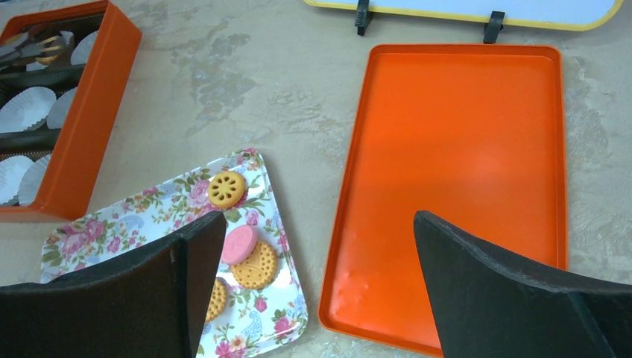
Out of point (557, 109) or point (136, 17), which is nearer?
point (557, 109)

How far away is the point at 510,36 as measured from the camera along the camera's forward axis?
0.363 m

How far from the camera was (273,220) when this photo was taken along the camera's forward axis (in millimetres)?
348

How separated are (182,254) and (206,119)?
351mm

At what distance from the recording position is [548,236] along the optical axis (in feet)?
0.939

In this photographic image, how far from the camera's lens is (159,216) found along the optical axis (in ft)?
1.253

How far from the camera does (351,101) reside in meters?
0.382

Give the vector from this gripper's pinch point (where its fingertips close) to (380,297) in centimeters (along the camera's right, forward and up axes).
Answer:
(5.6, 15.1, -9.0)

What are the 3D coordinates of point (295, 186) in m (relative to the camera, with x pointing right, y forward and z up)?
(-0.030, 0.360, -0.002)

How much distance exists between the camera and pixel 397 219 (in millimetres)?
322

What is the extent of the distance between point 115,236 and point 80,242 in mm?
52

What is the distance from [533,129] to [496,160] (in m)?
0.050

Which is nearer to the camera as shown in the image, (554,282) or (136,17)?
(554,282)

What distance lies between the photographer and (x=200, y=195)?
0.380m

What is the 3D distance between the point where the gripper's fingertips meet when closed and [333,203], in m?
0.194

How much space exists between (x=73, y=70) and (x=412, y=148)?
18.61 inches

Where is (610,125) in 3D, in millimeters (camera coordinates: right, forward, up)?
(277, 307, 56)

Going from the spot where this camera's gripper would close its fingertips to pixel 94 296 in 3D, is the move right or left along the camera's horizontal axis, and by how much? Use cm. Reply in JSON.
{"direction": "left", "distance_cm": 4.4}

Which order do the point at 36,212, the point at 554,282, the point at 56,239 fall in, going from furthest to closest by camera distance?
the point at 56,239, the point at 36,212, the point at 554,282

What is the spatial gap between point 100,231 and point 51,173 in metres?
0.085

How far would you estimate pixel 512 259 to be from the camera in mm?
88

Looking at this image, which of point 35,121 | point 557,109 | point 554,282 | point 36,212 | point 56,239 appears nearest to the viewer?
point 554,282

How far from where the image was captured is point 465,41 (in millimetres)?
374

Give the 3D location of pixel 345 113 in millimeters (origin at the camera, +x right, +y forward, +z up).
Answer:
(27, 378, 82)

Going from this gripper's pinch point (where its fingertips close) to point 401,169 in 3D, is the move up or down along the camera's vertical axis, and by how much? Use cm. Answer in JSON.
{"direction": "up", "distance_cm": 3.1}

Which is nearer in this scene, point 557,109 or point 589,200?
point 589,200

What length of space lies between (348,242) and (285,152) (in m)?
0.128
